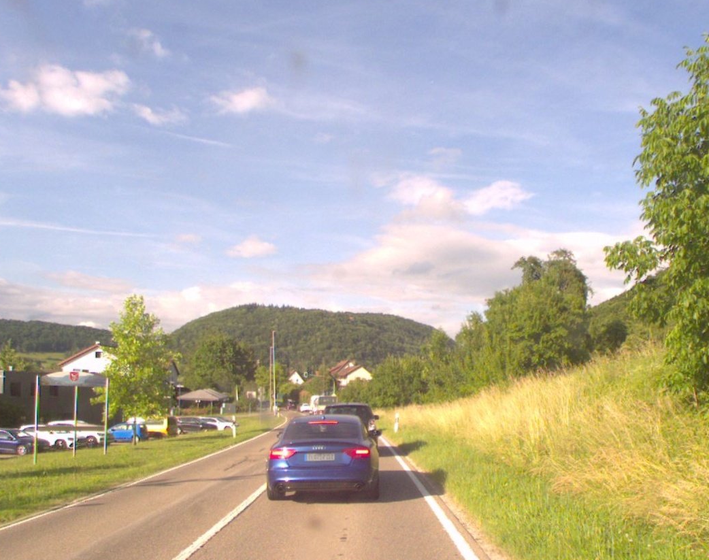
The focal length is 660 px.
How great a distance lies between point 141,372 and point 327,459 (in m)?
26.7

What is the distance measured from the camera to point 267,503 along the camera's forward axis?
32.3 ft

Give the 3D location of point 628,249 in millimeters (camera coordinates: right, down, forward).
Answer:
(5565, -573, 13520)

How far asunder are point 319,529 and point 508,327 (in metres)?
34.4

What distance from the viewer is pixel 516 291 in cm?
4595

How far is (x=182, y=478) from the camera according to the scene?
45.0ft

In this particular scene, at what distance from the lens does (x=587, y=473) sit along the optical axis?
8.55 m

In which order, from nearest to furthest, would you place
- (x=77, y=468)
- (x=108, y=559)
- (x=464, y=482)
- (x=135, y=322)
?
(x=108, y=559), (x=464, y=482), (x=77, y=468), (x=135, y=322)

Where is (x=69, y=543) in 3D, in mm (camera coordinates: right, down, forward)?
(-3225, 2929, 7160)

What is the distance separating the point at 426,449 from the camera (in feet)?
59.6

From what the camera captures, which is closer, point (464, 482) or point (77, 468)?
point (464, 482)

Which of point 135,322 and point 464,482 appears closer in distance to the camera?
point 464,482

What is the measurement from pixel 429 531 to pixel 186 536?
2.86 metres

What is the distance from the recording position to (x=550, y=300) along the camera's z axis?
1705 inches

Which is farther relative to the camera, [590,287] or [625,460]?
[590,287]

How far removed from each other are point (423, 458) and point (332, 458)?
24.8ft

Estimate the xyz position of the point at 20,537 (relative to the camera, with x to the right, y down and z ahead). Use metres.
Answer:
(-4.02, 3.05, 7.64)

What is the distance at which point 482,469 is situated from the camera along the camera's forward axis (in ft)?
40.5

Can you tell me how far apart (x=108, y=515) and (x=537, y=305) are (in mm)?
35637

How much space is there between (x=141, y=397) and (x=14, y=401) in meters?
24.8

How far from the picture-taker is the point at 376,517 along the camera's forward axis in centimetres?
860

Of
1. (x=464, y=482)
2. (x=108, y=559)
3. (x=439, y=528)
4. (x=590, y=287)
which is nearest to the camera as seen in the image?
(x=108, y=559)

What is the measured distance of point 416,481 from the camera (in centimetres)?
1257
